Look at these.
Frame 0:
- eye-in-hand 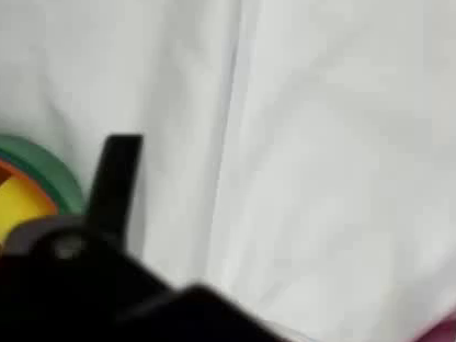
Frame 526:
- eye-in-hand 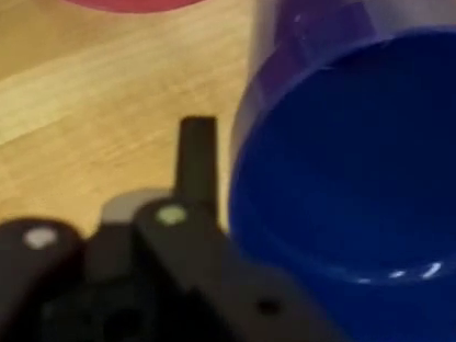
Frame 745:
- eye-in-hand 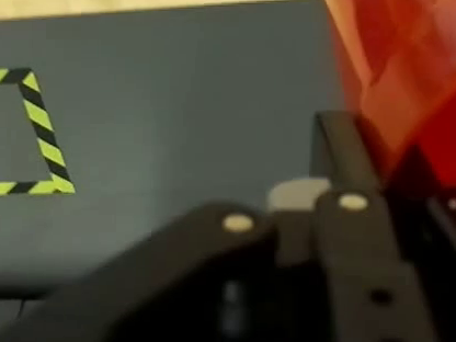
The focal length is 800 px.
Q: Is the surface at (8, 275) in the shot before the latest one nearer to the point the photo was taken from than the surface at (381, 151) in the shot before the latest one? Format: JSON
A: {"result": true}
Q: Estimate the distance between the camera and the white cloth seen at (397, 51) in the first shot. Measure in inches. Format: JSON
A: {"result_in": 17.1}
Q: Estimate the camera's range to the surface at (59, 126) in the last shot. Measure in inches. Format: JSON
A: {"result_in": 78.0}
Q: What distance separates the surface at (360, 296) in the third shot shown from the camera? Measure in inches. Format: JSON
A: {"result_in": 4.0}
